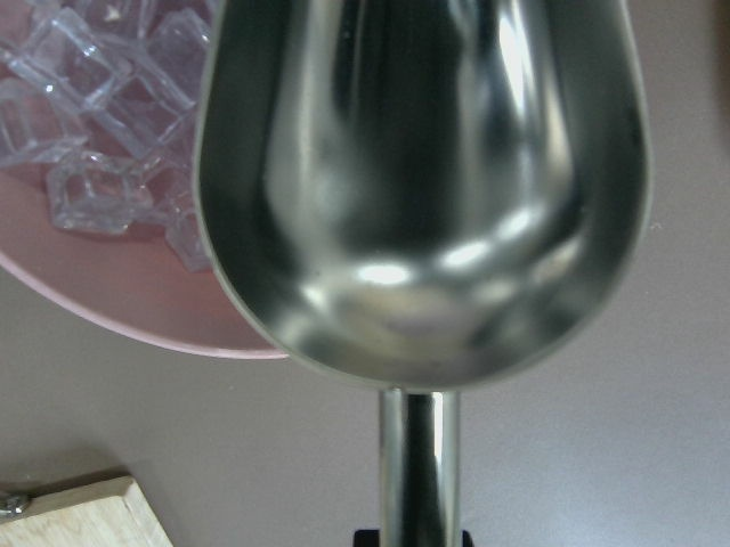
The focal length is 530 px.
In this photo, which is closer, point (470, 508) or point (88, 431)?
point (88, 431)

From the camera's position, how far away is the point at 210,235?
9.3 centimetres

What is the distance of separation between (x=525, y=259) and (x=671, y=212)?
0.678 feet

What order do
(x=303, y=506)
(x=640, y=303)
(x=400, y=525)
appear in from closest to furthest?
(x=400, y=525) < (x=640, y=303) < (x=303, y=506)

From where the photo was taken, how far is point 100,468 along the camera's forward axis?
295mm

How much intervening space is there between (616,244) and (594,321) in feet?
0.579

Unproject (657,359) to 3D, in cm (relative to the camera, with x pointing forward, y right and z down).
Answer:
(28.7, 15.8, 4.8)

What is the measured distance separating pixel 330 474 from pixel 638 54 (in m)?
0.264

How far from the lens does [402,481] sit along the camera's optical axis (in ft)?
0.267

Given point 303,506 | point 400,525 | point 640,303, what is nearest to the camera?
point 400,525

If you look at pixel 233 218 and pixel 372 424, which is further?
pixel 372 424

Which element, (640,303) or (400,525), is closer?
(400,525)

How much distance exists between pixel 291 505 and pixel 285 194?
26.8 centimetres

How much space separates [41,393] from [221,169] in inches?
9.76

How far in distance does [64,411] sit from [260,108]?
25.8cm

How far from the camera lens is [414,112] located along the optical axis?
0.109m

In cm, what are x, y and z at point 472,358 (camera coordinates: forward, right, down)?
(8.7, 1.8, 1.4)

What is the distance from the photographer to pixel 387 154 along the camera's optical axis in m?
0.088

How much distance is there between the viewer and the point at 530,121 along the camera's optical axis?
9.3cm

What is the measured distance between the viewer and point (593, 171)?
0.335ft

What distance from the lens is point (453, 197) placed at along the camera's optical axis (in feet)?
0.289

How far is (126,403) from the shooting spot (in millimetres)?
281

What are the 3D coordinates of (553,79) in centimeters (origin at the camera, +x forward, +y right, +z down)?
(9.6, 3.4, -3.5)
